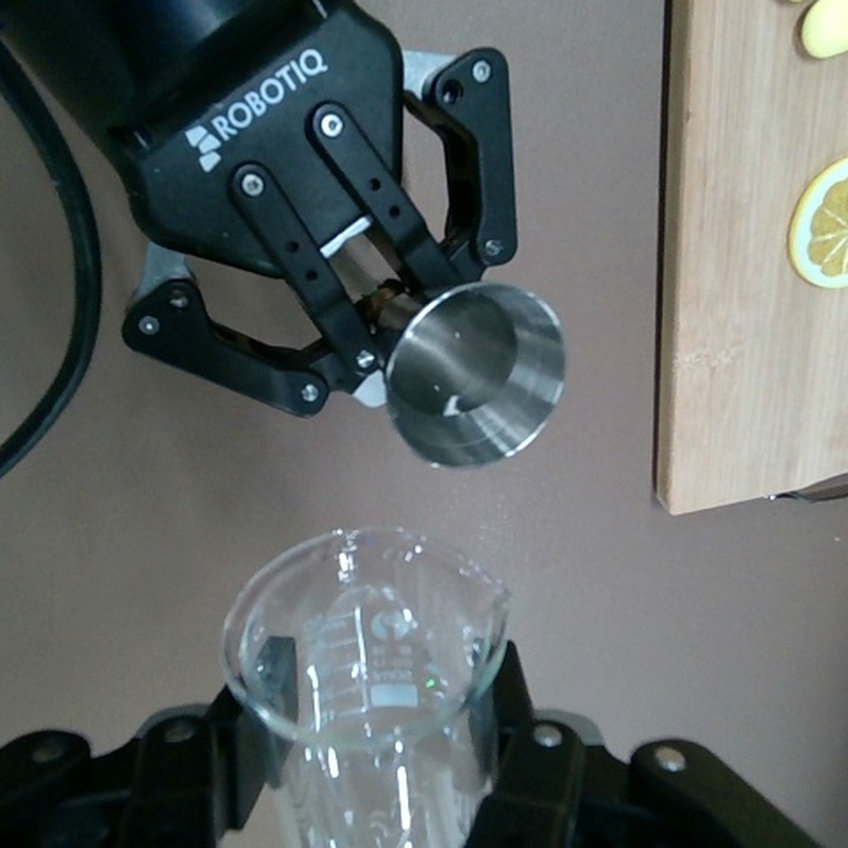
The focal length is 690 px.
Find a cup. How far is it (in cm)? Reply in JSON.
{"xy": [368, 636], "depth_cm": 18.5}
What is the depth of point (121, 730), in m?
0.40
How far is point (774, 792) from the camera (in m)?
0.54
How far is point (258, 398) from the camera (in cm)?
18.2
